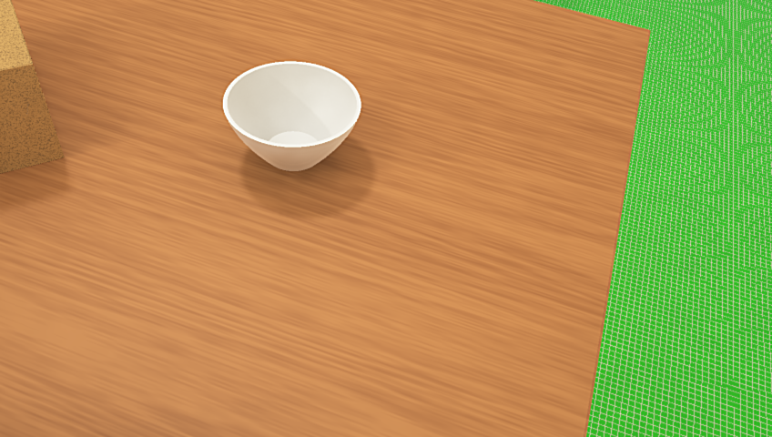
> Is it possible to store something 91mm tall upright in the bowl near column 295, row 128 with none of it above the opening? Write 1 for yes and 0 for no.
0
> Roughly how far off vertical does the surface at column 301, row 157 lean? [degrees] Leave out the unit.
27
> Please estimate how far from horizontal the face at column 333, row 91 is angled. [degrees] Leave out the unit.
66
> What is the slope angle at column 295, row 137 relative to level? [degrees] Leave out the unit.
0
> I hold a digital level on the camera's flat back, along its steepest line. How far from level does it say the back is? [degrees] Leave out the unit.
43
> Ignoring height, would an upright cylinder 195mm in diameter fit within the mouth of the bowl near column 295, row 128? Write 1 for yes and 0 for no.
0
